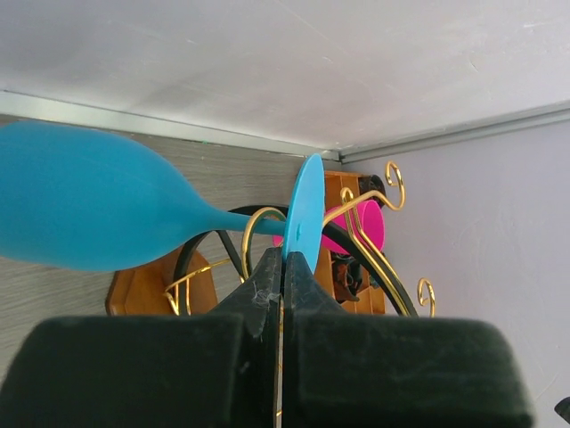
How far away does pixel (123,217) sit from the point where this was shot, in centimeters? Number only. 15.9
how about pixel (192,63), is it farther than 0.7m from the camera nope
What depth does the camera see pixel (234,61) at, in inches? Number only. 12.3
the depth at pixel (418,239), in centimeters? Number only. 81.4
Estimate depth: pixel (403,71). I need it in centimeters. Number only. 38.8
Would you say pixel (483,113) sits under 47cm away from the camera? nope
